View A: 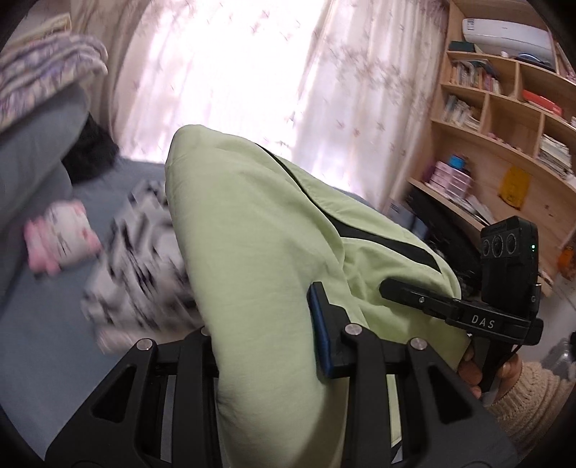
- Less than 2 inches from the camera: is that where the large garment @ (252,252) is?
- no
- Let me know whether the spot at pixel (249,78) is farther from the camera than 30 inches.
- yes
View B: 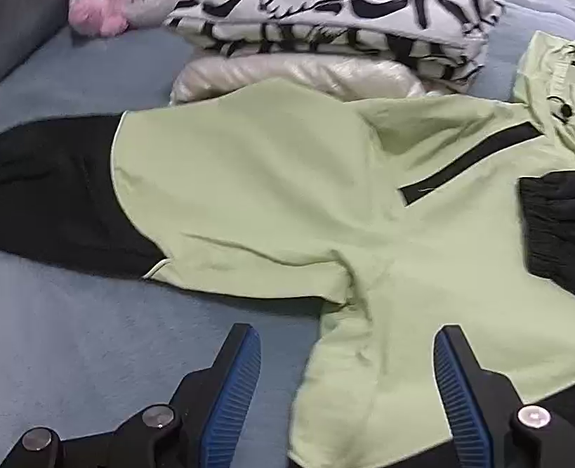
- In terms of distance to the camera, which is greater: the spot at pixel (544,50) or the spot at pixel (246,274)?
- the spot at pixel (544,50)
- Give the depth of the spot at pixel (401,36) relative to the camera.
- about 13.4 inches
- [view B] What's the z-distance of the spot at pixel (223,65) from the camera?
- about 16.0 inches
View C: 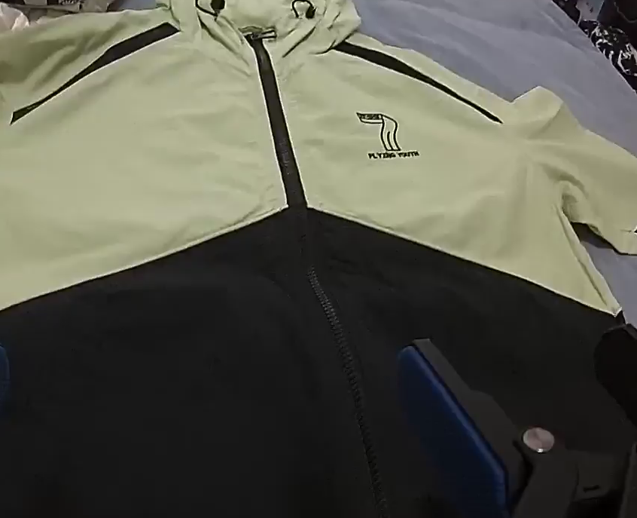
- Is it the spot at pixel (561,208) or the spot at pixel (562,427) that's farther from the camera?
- the spot at pixel (561,208)
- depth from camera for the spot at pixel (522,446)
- about 3.0 inches
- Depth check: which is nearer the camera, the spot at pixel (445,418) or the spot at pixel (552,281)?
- the spot at pixel (445,418)
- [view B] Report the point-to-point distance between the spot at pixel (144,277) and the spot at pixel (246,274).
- about 2.9 inches
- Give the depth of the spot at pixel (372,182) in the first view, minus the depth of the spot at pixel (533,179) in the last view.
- 47.1 inches
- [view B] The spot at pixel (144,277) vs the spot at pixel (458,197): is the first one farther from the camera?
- no
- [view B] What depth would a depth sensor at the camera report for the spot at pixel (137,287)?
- about 11.7 inches
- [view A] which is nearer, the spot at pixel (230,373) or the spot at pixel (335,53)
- the spot at pixel (230,373)
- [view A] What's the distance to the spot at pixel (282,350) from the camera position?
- about 2.9 inches
